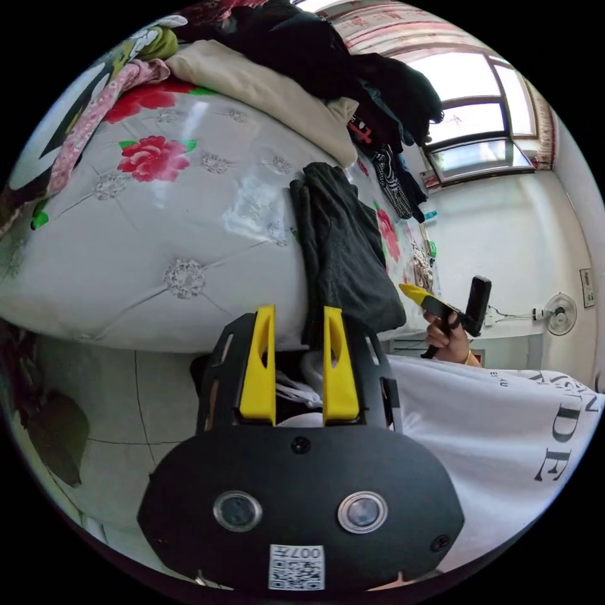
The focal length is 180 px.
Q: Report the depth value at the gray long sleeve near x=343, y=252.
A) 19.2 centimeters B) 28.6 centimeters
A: B) 28.6 centimeters
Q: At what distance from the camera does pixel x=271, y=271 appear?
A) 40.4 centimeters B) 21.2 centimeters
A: B) 21.2 centimeters
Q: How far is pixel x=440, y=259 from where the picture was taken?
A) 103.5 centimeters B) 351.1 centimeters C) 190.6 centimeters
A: C) 190.6 centimeters
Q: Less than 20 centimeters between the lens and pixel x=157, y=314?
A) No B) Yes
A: B) Yes
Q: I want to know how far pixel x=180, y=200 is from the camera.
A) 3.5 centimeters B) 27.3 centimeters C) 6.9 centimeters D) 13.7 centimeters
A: D) 13.7 centimeters
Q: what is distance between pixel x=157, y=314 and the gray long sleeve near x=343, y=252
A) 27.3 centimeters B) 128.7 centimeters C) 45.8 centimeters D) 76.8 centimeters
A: A) 27.3 centimeters
